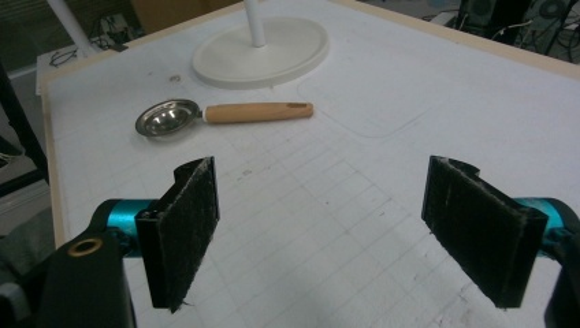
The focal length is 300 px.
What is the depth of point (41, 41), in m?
2.23
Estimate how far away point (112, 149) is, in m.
0.34
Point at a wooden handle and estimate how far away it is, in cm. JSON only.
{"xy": [226, 112], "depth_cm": 32.7}
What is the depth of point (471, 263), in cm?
7.8
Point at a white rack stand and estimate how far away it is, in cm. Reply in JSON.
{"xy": [257, 41], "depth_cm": 43.9}
